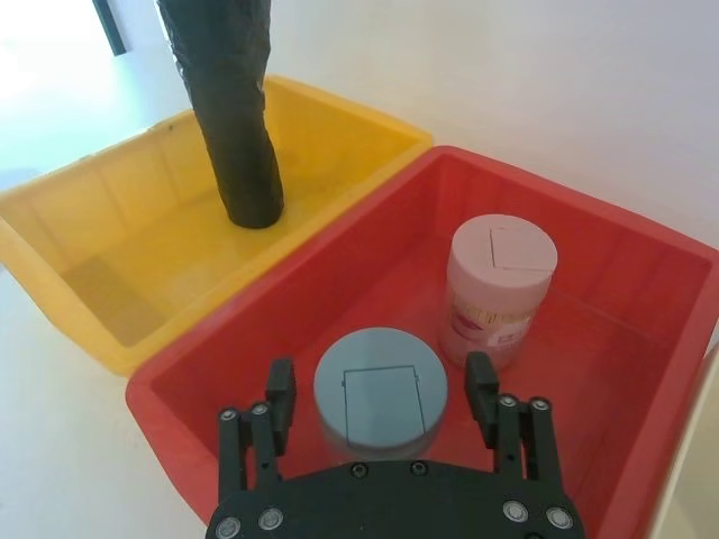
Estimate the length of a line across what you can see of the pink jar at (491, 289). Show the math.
Physical span ~ 4.6 cm
Opposite edges: (446, 281), (543, 299)
Span in the image = sqrt((543 - 446)**2 + (299 - 281)**2) = 99 px
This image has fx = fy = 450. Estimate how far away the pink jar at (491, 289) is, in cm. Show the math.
Depth = focal length * physical span / span in the image = 450 * 4.6 / 99 = 20.9 cm
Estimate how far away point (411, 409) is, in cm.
15.5
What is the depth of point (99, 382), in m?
0.259
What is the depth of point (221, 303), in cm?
20.9
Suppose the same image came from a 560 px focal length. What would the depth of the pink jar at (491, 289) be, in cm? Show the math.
Depth = focal length * physical span / span in the image = 560 * 4.6 / 99 = 26.0 cm
